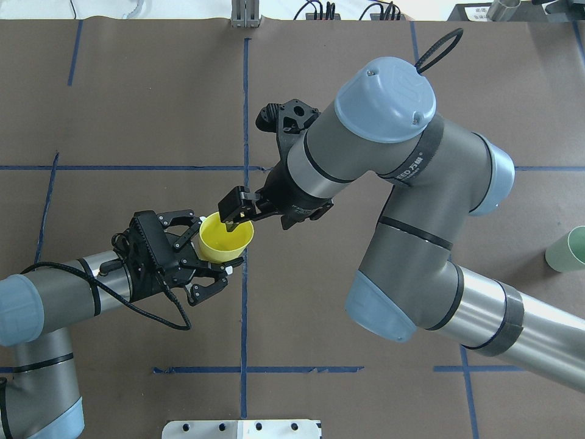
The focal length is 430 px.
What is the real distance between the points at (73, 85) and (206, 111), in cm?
31.6
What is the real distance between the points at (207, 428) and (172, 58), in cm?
78.5
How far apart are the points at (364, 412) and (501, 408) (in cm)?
24.0
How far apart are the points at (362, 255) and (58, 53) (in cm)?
82.7
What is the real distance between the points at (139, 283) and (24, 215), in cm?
46.7
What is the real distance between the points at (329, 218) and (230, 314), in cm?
27.4
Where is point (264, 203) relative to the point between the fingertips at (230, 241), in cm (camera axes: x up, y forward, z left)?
5.4, -13.3, -5.0
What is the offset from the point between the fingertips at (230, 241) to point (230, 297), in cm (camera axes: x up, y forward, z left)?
-11.3, 13.3, 0.8
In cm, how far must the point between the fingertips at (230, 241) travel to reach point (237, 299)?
17.6
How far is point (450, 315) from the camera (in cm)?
41.4
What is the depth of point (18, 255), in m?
0.825
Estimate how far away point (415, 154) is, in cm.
38.8
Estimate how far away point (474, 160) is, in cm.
39.9
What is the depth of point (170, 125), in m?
0.936
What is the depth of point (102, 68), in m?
0.980
